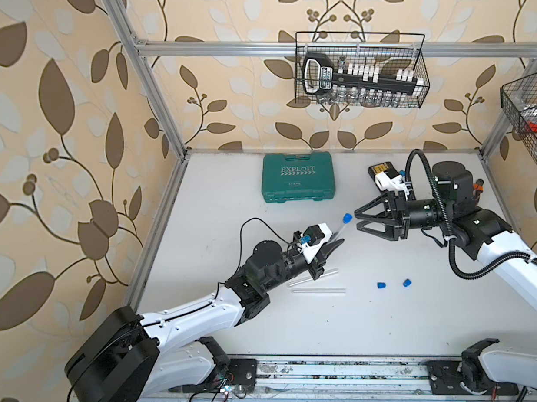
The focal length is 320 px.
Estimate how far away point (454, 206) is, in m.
0.575
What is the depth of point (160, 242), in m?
0.994
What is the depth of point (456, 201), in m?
0.572
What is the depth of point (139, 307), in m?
0.875
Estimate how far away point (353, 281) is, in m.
0.893
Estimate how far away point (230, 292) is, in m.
0.604
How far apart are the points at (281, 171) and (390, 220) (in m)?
0.577
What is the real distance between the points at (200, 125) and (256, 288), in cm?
74.0
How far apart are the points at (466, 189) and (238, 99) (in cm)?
80.0
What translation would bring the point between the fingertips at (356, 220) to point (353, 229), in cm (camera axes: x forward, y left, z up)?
2.6, 0.2, -2.1
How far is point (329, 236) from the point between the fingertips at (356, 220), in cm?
6.7
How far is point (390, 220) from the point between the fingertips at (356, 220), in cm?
8.7
